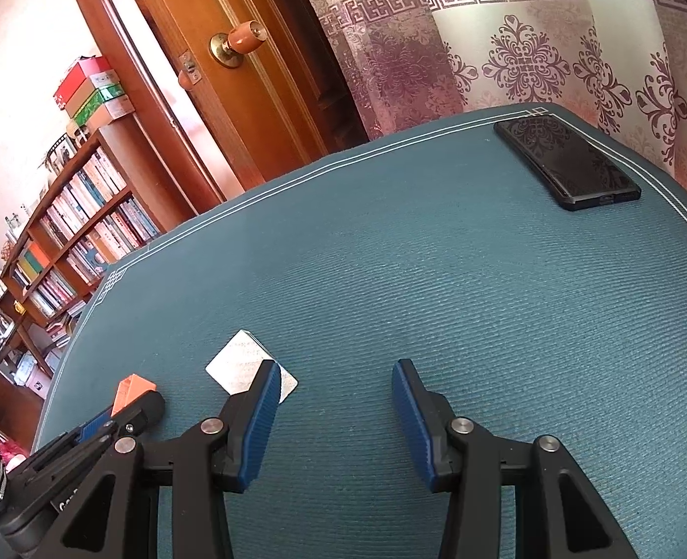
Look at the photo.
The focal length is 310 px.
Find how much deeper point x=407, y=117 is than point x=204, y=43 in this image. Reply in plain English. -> The camera's distance to point x=407, y=117 is greater than its distance to point x=204, y=43 by 13.3 cm.
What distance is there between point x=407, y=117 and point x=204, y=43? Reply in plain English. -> The estimated distance from point x=204, y=43 to point x=407, y=117 is 34.8 cm.
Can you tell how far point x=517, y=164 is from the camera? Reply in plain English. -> Measured from the camera, point x=517, y=164 is 21.1 cm away.
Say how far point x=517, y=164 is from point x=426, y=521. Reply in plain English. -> The distance separating point x=517, y=164 and point x=426, y=521 is roughly 25.2 cm.
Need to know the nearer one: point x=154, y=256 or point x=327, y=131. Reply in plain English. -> Checking point x=154, y=256 against point x=327, y=131, the one with less depth is point x=154, y=256.
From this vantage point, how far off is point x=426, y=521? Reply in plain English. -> The distance from the camera to point x=426, y=521 comes out to 8.2 cm.
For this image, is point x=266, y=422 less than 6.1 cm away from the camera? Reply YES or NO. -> NO
